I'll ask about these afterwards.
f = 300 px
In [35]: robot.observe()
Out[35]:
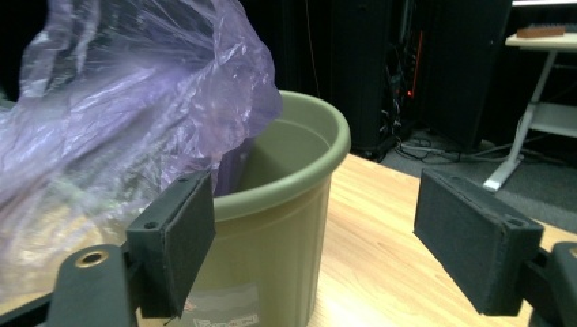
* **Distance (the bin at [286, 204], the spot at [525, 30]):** 1.52m.
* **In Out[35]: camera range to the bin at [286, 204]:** 0.18m.
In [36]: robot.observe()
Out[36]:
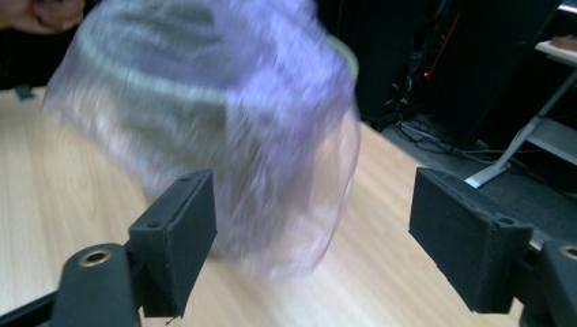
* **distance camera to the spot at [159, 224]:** 0.07m.
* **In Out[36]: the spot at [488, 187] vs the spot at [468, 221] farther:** The spot at [488, 187].
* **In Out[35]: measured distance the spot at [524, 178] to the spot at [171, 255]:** 2.04m.
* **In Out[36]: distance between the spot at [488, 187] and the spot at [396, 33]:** 0.97m.
